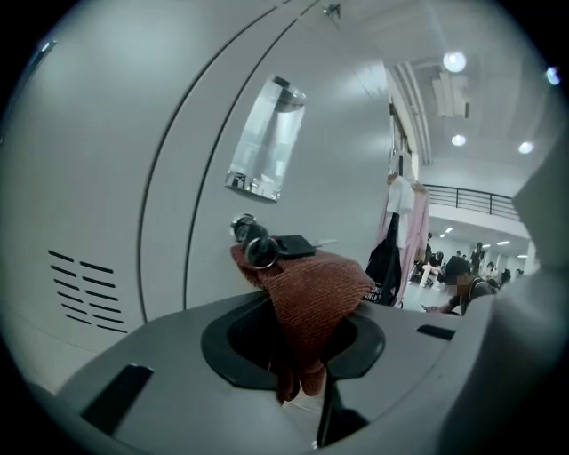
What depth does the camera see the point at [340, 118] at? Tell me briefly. It's about 0.128 m away.
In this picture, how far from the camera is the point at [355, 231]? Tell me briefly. Somewhere near 0.184 m.
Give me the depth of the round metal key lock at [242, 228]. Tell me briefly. The camera is 0.090 m from the round metal key lock at [242, 228].
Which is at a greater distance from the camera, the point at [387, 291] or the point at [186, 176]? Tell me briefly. The point at [387, 291] is the farther one.
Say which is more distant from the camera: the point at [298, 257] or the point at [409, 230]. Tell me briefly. The more distant is the point at [409, 230].
